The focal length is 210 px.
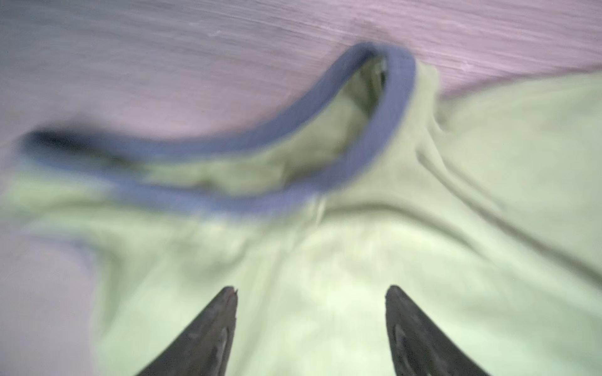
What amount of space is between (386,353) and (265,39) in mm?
239

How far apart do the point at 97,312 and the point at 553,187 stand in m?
0.36

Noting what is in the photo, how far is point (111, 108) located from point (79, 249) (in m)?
0.11

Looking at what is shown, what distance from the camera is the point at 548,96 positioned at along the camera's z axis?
5.94 inches

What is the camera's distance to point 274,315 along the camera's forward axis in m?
0.16

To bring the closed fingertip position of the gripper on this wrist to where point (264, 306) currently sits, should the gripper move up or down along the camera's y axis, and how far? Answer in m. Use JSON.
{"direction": "down", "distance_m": 0.038}

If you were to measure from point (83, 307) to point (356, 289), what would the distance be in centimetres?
22.0

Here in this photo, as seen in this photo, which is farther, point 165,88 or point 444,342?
point 165,88

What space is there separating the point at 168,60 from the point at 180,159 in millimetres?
68

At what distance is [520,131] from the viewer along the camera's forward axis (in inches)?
5.98

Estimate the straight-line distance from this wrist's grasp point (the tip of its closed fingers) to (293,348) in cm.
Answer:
9.7

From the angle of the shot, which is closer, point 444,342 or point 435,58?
point 444,342

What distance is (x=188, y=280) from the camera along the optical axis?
163 millimetres

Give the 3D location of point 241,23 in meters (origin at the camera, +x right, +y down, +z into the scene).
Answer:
(-0.046, -0.107, 0.152)

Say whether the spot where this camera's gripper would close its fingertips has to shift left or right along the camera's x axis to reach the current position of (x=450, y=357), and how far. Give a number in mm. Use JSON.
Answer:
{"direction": "right", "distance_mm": 41}

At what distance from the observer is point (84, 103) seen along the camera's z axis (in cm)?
15.8

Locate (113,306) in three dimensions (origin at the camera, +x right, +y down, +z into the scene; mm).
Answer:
(-155, 94, 169)

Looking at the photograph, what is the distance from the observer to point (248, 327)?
16.3 centimetres

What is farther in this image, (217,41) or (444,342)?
(217,41)

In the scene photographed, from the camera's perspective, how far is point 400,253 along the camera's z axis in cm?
15.8

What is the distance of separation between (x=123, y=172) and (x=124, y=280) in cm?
8.0

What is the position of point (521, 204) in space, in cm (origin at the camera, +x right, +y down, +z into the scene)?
(15.9, 1.6, 15.4)

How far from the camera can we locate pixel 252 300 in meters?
0.16

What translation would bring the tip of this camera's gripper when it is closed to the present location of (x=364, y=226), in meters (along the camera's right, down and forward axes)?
(0.045, -0.020, 0.063)

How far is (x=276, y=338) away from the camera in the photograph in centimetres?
16.2
